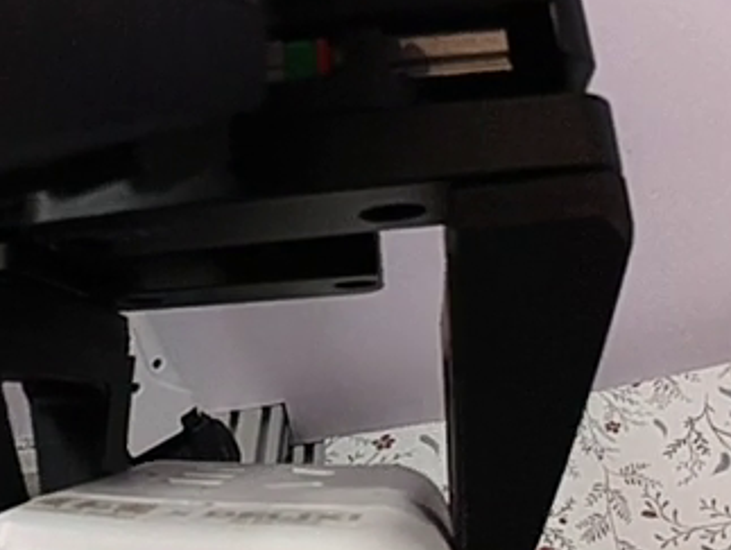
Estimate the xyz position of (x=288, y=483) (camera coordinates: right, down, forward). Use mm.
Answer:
(-9, 25, 91)

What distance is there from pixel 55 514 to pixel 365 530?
0.034 metres

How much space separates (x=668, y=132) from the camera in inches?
23.63

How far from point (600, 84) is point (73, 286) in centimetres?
54.1

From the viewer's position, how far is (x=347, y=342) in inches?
26.67

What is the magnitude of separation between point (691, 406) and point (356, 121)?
1.921 ft

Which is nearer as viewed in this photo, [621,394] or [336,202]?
[336,202]

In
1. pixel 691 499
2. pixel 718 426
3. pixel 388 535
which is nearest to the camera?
pixel 388 535

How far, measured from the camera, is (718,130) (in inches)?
23.65

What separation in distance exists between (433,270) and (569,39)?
1.849 feet

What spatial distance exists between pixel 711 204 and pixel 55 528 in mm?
653

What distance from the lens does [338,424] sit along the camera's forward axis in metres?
0.712

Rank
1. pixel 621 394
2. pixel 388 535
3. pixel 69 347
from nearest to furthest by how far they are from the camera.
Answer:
pixel 388 535 → pixel 69 347 → pixel 621 394

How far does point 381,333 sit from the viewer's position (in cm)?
67.5

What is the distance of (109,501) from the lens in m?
0.083

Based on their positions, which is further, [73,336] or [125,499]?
[73,336]

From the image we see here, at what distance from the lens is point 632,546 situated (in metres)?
0.470

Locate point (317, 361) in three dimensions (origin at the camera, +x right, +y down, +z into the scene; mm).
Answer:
(-42, 76, 684)

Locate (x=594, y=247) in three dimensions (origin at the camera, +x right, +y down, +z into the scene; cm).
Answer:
(2.5, -0.3, 8.2)

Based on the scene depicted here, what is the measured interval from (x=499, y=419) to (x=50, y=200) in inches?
2.31

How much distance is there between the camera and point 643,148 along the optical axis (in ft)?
1.987

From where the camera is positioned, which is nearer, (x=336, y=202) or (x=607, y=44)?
(x=336, y=202)

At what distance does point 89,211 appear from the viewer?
88 mm
